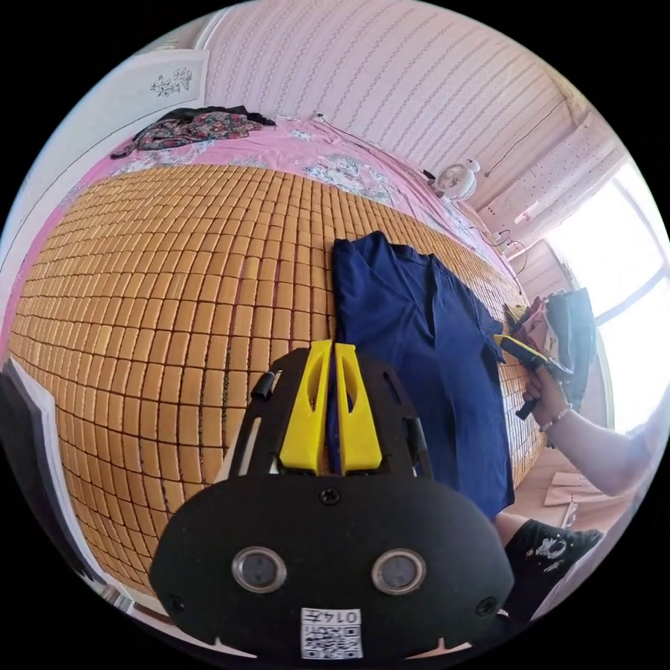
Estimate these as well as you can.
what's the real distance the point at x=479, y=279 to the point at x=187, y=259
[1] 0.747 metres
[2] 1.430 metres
[1] 0.747 metres

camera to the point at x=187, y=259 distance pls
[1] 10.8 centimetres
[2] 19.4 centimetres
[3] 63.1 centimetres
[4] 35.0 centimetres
[2] 19.4 centimetres

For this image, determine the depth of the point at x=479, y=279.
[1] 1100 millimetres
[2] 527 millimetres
[2] 527 millimetres

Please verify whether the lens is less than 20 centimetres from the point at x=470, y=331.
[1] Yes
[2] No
[2] No

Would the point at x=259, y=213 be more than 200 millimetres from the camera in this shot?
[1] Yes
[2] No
[1] Yes

